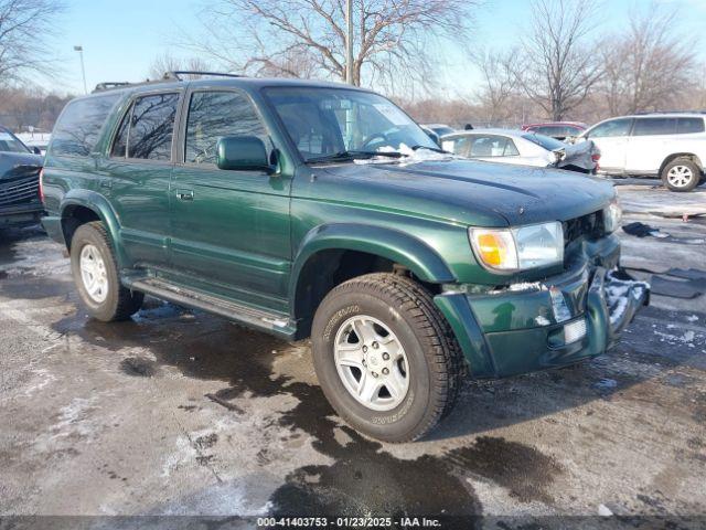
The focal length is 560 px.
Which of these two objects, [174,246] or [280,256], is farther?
[174,246]

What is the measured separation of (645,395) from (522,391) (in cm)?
72

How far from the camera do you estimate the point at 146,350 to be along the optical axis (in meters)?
4.31

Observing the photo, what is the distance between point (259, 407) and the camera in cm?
337

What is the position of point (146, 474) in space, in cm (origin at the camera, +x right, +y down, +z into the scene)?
(-100, 101, 273)

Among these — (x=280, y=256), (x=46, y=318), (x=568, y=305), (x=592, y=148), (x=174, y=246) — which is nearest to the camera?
(x=568, y=305)

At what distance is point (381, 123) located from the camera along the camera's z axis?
160 inches

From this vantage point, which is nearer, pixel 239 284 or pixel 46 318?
pixel 239 284

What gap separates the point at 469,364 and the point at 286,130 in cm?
175

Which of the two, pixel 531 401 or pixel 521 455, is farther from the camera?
pixel 531 401

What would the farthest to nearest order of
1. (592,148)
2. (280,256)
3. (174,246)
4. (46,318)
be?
(592,148) → (46,318) → (174,246) → (280,256)

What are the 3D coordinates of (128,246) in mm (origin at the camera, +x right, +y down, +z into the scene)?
(-1743, -141, 4383)

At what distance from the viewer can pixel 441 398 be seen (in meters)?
2.70

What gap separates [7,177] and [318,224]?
7323mm

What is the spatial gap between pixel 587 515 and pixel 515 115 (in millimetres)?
35754

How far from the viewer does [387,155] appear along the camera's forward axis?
3688 millimetres

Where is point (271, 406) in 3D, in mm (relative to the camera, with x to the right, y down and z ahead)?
(-486, 849, 3383)

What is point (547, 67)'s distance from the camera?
29.3 meters

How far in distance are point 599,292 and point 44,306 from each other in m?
4.99

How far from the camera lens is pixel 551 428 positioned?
3.09m

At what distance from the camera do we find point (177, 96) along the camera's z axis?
4.02 metres

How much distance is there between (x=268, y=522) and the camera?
7.78 ft

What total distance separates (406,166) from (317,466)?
1779mm
